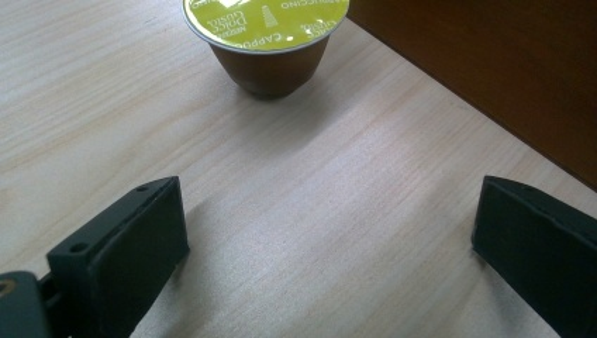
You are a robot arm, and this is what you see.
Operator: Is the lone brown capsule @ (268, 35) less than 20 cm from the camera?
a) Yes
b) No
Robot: a
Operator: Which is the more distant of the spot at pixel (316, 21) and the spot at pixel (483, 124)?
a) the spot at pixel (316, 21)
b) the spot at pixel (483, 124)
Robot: b
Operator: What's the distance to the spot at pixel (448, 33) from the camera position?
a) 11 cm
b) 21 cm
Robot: a
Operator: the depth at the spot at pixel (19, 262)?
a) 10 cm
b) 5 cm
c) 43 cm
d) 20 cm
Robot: a
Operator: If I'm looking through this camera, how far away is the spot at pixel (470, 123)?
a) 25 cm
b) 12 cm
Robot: b
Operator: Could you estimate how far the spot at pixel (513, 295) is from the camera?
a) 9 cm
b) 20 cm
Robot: a
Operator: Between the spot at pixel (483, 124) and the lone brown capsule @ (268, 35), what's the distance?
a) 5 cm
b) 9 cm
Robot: b
